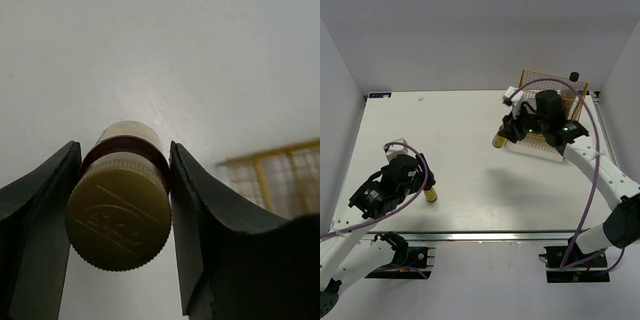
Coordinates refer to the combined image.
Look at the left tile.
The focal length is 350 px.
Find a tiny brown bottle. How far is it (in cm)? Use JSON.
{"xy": [119, 218], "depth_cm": 10.2}
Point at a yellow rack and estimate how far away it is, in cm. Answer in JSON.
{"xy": [318, 160], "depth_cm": 40.0}
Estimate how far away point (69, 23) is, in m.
0.423
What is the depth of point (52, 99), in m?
0.401
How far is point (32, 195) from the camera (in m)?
0.089
